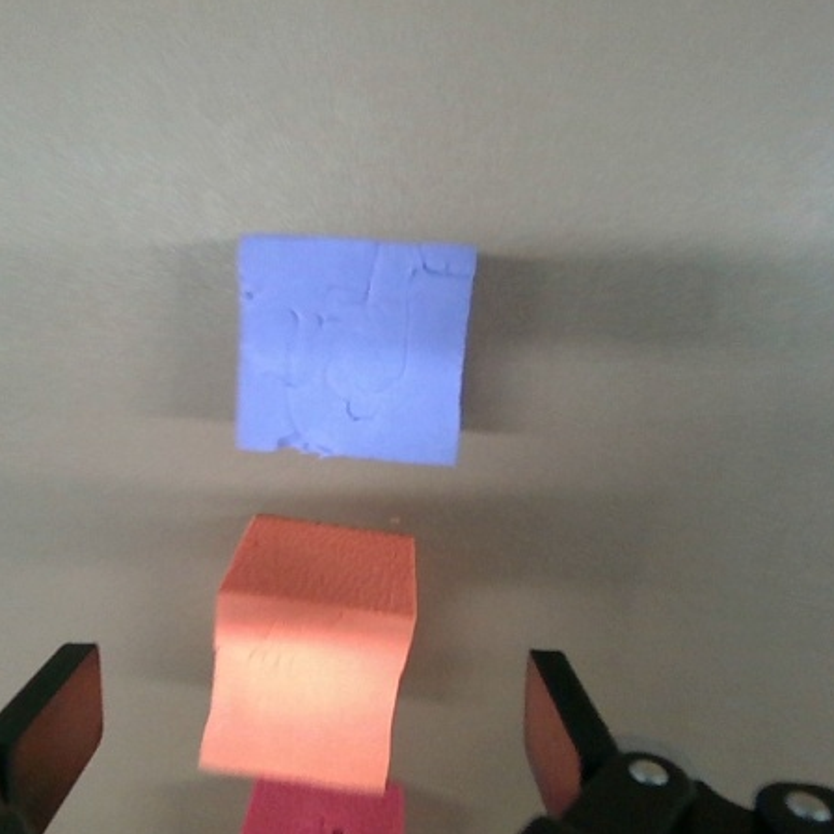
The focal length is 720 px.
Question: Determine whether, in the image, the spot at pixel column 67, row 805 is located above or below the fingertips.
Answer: below

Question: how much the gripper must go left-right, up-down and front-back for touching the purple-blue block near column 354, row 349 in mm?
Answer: right: 9 mm, up: 78 mm and forward: 36 mm

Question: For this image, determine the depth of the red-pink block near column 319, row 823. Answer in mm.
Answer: about 270 mm

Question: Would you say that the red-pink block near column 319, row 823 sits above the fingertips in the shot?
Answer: no

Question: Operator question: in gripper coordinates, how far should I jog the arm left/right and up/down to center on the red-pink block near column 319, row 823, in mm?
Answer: left: 5 mm and down: 100 mm

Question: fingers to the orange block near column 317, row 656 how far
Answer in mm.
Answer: about 54 mm

